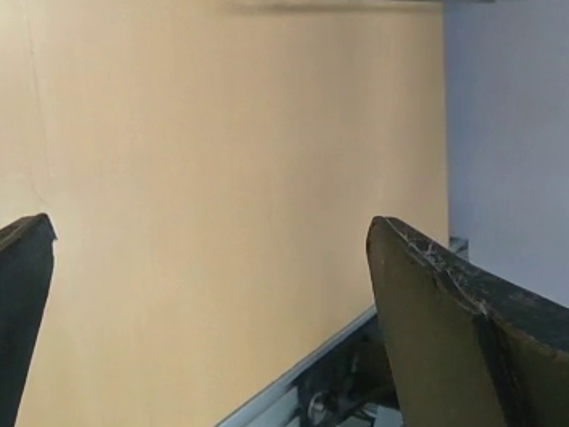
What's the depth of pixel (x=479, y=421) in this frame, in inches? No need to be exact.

Around 3 inches.

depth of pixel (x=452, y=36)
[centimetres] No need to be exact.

Looks like 81 centimetres.

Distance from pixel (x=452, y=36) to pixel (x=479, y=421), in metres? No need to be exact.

0.79 metres or so.

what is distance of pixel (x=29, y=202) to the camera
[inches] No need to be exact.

Maybe 13 inches.

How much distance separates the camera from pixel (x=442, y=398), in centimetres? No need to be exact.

That's 10 centimetres.

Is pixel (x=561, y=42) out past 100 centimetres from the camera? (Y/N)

N

